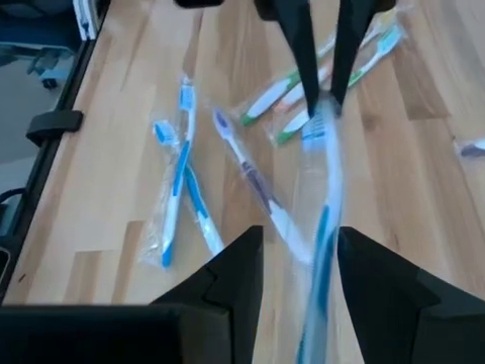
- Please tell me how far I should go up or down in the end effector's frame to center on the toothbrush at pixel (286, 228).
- Down: 7.4 cm.
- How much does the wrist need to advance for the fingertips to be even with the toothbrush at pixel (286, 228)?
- About 14.5 cm.
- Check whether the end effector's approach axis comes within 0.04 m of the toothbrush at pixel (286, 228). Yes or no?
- No.
